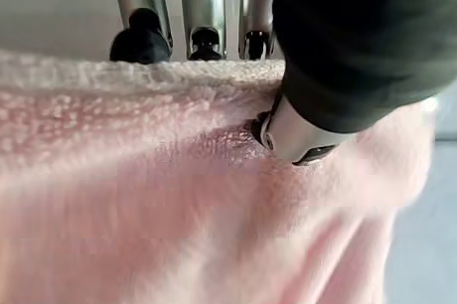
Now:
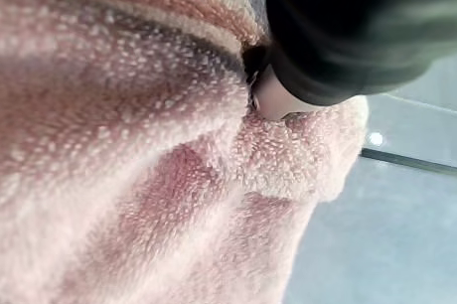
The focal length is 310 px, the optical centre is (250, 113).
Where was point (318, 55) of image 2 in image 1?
on the gripper
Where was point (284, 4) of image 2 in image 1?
on the gripper
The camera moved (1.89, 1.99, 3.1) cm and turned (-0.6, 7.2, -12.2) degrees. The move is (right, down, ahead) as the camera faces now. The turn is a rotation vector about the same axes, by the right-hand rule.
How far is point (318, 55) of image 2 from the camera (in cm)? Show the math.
Same point in image 1: it moves with the camera, so can't triangulate
Depth by eye: about 7.9 cm
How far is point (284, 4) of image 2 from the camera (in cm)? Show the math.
Same point in image 1: it moves with the camera, so can't triangulate
Depth by eye: about 7.4 cm
